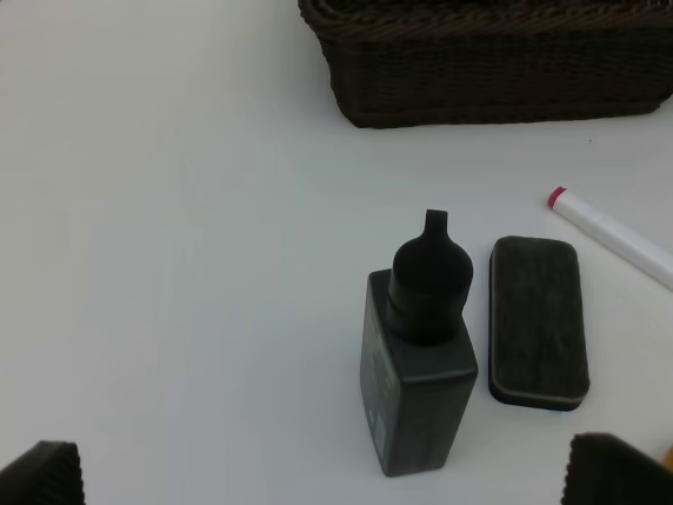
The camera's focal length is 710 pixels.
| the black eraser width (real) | 2.0 inches |
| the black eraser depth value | 16.0 inches |
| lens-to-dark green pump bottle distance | 11.8 inches |
